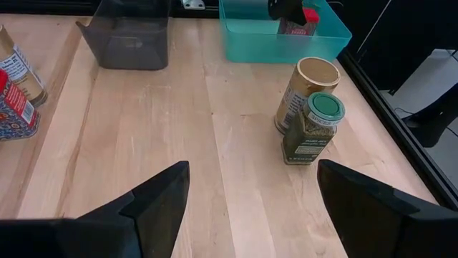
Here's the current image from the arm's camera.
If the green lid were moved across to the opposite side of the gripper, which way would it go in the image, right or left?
left
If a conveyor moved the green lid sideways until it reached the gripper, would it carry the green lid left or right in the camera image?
left
